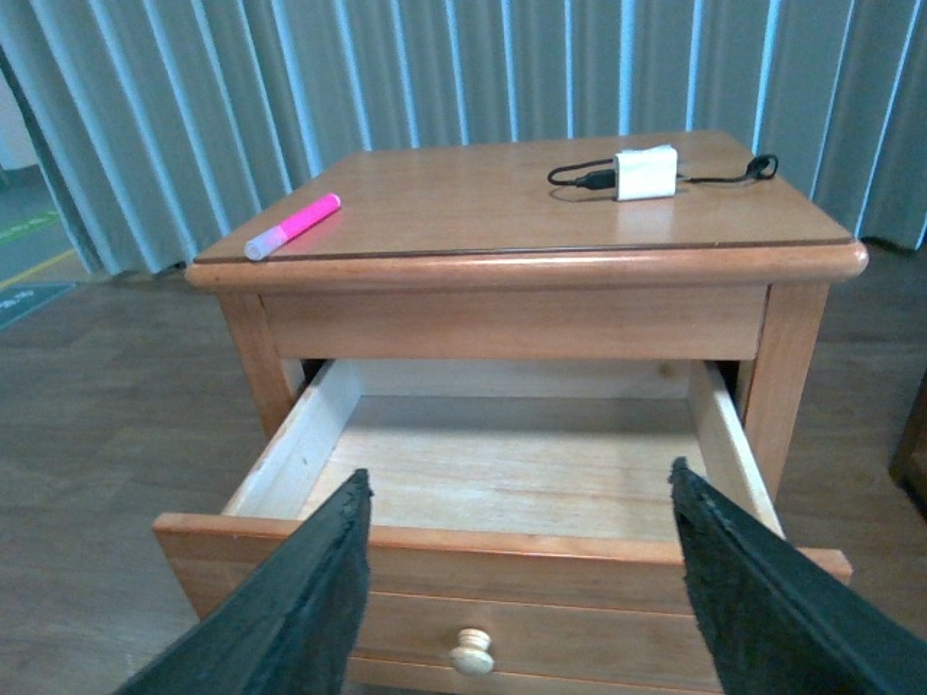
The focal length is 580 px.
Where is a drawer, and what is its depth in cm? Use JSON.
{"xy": [506, 550], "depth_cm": 29.4}
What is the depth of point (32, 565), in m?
0.864
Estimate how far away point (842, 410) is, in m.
0.984
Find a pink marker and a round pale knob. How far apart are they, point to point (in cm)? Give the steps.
Pink marker: pixel (293, 226), depth ≈ 47.1 cm
Round pale knob: pixel (471, 655), depth ≈ 31.5 cm
Offset across the image ≈ 30.6 cm
Depth offset = 47.1 − 31.5 = 15.6 cm
Straight-line distance = √(offset across the image² + depth offset²) = √(30.6² + 15.6²) = 34.3 cm
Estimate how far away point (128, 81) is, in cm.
158.8
